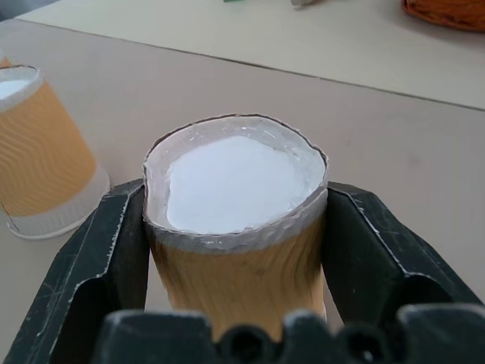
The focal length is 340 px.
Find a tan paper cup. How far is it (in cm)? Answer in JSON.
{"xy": [235, 183], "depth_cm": 9.2}
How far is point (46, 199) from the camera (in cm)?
19.9
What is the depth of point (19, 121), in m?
0.177
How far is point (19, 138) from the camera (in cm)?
17.9
